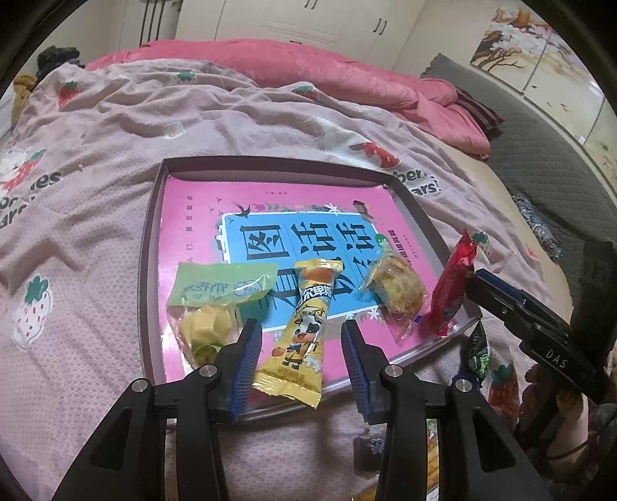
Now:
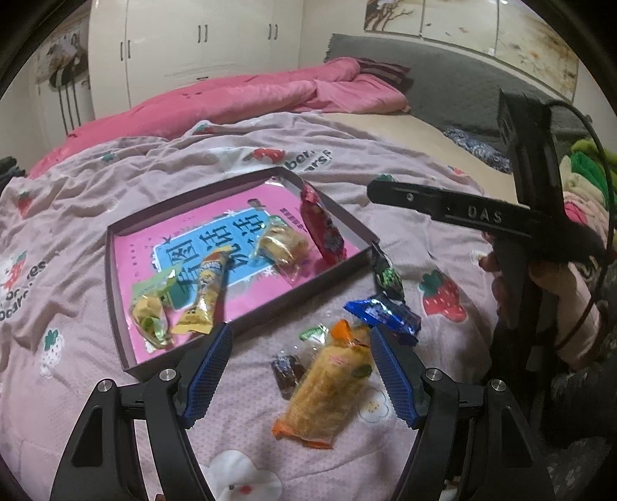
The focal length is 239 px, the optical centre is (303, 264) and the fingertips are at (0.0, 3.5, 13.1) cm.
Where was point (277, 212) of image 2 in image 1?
[385, 232]
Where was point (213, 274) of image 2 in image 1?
[325, 308]
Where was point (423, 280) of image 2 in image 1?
[498, 369]
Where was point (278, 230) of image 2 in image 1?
[401, 267]
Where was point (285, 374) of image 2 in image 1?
[378, 458]
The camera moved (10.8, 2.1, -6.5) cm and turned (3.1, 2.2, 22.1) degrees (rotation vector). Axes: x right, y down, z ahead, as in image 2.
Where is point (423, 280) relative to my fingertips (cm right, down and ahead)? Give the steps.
Match in image 1: (498, 369)
Lens distortion: too large to triangulate
Depth by eye ~ 25.8 cm
Right of the camera ~ 14.3 cm
Down from the camera ~ 1.9 cm
From the fingertips = (right, down, depth) - fingertips = (14.3, 1.9, 25.8) - (0.0, 3.5, 13.1) = (14.3, -1.6, 12.7) cm
Is that point where the fingertips would close? no
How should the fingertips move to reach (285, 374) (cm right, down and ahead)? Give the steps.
Match in image 1: (378, 458)
Lens distortion: too large to triangulate
Depth by eye ~ 17.8 cm
Right of the camera ~ -1.4 cm
Down from the camera ~ 9.0 cm
From the fingertips = (right, down, depth) - fingertips = (-1.4, 9.0, 17.8) - (0.0, 3.5, 13.1) = (-1.4, 5.5, 4.7) cm
Is that point where the fingertips would close? no
